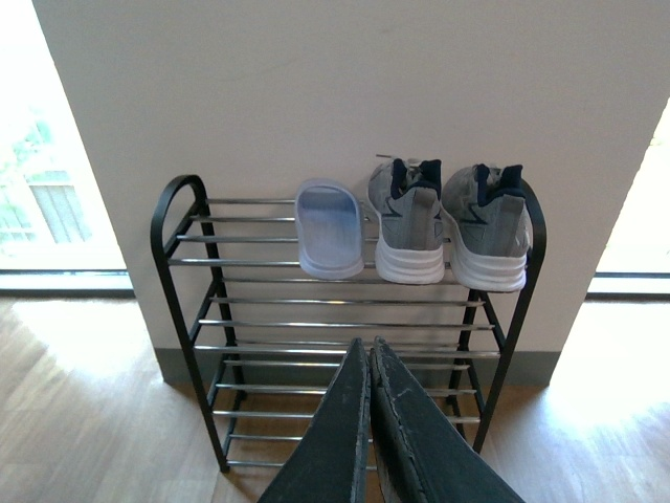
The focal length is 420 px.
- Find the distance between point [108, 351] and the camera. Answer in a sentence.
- Relative to the camera, point [108, 351] sits at a depth of 114.3 centimetres.
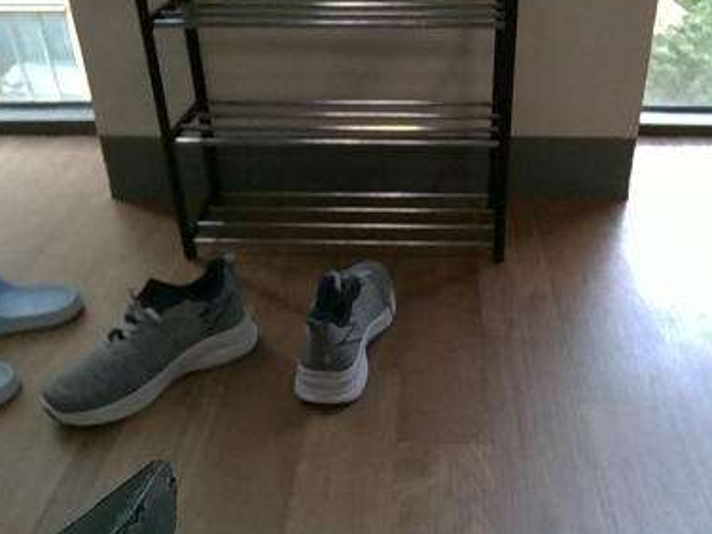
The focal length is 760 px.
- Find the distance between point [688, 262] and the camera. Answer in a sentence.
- Relative to the camera, point [688, 262] sits at a depth of 115.6 centimetres.
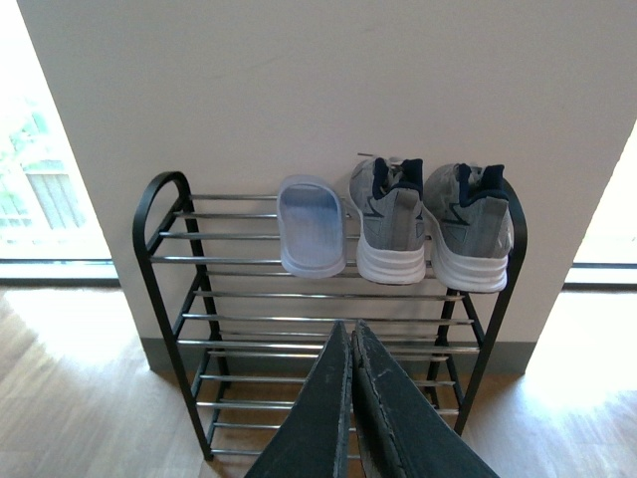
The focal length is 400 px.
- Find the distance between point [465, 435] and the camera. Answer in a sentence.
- Relative to the camera, point [465, 435] sits at a depth of 85.8 centimetres.
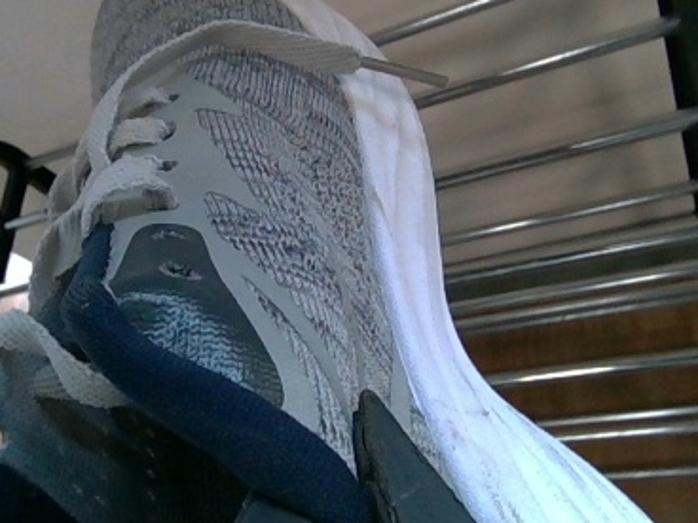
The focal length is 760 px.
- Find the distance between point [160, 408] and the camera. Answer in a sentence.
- Relative to the camera, point [160, 408] sits at a depth of 8.1 centimetres.
